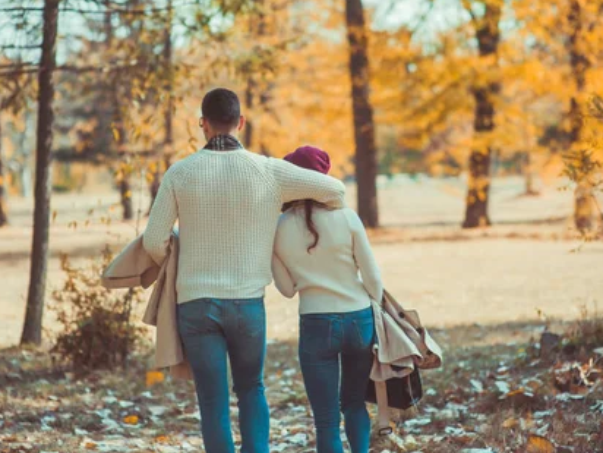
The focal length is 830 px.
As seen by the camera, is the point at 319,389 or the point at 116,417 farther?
the point at 116,417

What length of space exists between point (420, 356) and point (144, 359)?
4.44m

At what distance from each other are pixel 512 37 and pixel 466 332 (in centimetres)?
1215

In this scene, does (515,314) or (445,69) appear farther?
(445,69)

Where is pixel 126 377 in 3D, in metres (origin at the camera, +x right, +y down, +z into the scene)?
(-1.57, 1.36, 7.49)

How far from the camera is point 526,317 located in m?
9.94

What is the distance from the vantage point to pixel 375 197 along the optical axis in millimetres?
22499

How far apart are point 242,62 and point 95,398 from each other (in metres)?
4.20

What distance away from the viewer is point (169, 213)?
12.6 feet

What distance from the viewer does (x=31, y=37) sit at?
8.42m

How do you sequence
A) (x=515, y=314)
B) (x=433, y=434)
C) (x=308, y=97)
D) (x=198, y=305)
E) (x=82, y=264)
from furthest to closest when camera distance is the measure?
(x=308, y=97) > (x=82, y=264) > (x=515, y=314) > (x=433, y=434) > (x=198, y=305)

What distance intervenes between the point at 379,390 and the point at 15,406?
11.5ft

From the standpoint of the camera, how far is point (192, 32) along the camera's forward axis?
363 inches

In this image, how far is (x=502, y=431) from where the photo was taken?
17.7ft

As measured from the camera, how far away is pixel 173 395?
23.3 feet

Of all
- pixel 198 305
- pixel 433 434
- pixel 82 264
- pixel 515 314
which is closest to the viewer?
pixel 198 305

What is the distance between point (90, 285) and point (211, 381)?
4079mm

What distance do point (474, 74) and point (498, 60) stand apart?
0.67 meters

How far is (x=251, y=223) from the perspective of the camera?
384 centimetres

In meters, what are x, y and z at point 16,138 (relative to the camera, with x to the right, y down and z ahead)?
(-17.04, -5.26, 49.64)

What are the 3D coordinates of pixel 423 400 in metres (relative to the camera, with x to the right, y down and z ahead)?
(0.97, 1.39, 6.62)

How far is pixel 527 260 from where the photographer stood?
51.6 feet

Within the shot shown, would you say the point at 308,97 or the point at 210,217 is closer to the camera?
the point at 210,217
